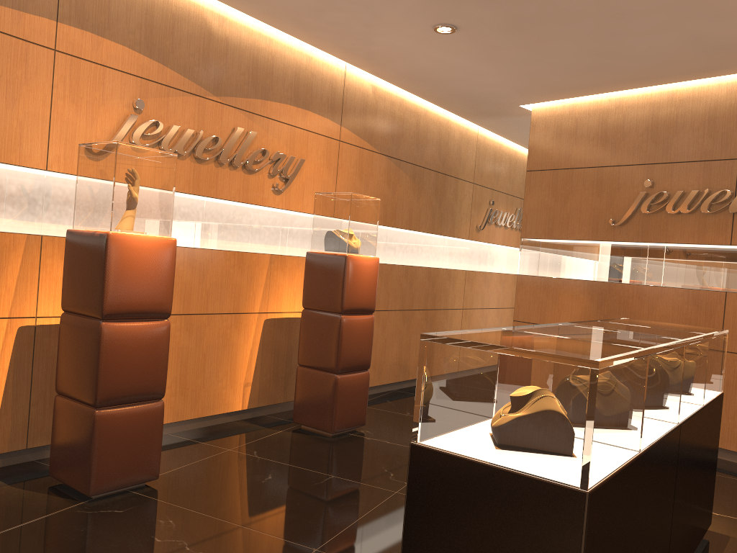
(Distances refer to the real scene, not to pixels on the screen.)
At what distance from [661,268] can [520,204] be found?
12.6ft

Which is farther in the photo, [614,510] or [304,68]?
[304,68]

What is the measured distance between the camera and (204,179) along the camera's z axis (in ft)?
16.2

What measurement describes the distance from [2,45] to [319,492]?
3252 millimetres

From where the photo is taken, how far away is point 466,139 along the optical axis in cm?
816

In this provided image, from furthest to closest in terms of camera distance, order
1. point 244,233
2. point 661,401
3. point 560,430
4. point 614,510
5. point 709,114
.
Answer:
point 709,114 → point 244,233 → point 661,401 → point 614,510 → point 560,430

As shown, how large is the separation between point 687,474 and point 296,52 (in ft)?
14.6

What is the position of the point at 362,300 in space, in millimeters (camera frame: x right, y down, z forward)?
(-51, 201, 5324)

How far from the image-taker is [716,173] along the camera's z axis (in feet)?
18.5

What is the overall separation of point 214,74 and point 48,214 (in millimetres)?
1709

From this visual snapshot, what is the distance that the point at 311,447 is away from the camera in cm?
489

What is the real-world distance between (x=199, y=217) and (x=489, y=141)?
4976 mm

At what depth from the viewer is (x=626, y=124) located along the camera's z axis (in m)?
6.25

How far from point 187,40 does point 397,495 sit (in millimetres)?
3542

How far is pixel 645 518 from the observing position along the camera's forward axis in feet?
7.89

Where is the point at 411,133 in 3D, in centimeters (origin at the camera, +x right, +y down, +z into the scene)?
(48, -160, 716)

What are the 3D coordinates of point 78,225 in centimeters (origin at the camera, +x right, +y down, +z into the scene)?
(-169, -30, 372)

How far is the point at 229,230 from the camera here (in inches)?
204

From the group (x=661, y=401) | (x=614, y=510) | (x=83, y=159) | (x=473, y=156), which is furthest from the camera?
(x=473, y=156)

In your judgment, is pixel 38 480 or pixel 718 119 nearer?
pixel 38 480

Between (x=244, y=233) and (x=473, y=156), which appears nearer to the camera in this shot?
(x=244, y=233)

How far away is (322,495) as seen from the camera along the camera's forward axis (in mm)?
3923

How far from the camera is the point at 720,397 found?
3724 millimetres
